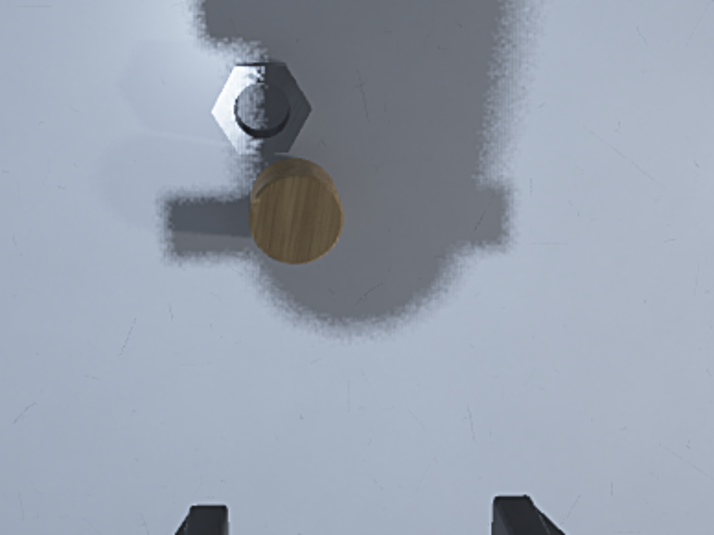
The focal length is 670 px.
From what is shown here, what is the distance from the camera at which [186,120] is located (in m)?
0.304

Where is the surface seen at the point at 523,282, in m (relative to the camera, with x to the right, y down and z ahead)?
(0.085, 0.006, 0.358)

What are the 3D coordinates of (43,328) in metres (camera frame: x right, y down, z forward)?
(-0.161, 0.031, 0.334)

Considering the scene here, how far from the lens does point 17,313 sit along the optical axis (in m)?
0.329

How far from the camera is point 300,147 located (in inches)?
12.44

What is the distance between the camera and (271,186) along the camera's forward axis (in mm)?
288

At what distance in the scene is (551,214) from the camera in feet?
1.133

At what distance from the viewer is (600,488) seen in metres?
0.413

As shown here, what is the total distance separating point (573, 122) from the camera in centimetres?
32.9

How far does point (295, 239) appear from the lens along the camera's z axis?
0.979ft
